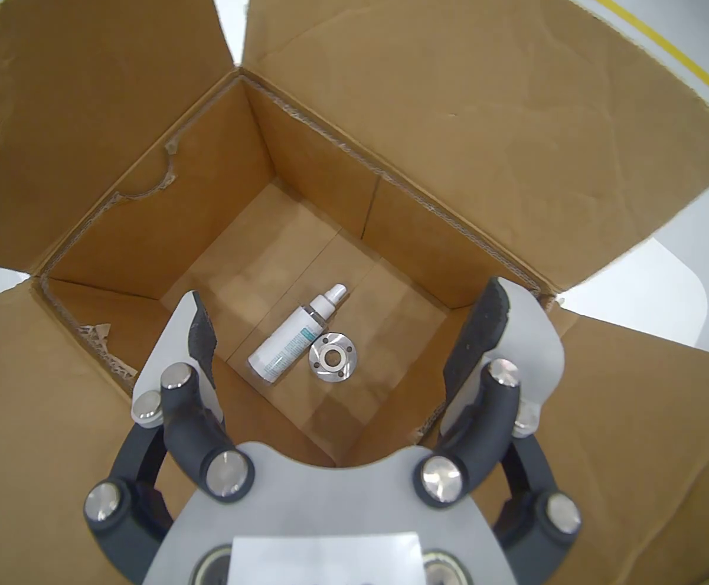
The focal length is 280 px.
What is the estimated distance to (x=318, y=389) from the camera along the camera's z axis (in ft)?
1.06

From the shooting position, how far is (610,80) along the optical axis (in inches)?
4.89

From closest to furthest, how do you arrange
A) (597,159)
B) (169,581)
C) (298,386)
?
1. (169,581)
2. (597,159)
3. (298,386)

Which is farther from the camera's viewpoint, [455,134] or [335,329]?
[335,329]

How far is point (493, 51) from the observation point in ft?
0.46

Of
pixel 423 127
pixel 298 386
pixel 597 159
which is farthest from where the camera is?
pixel 298 386

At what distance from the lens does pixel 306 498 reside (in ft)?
0.18

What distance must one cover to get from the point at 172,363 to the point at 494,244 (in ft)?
0.65

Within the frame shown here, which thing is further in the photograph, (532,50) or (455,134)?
(455,134)

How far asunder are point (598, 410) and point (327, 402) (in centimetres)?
24.8

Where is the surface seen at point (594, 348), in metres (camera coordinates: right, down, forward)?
(0.138, 0.033, 0.163)

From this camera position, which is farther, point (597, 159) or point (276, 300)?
point (276, 300)

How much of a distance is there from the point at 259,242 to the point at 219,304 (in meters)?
0.09

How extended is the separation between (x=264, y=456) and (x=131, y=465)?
42 mm

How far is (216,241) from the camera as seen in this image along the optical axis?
350 mm

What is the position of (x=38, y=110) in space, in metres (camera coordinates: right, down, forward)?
(-0.167, -0.096, 0.123)

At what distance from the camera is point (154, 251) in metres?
0.27

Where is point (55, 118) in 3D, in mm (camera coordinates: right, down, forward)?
(-166, -97, 133)

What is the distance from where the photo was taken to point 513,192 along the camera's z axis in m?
0.17

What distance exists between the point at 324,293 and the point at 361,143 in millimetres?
184

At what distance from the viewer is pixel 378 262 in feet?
1.16

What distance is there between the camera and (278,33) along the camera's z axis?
7.16 inches

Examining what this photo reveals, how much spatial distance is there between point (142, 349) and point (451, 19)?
0.31 meters
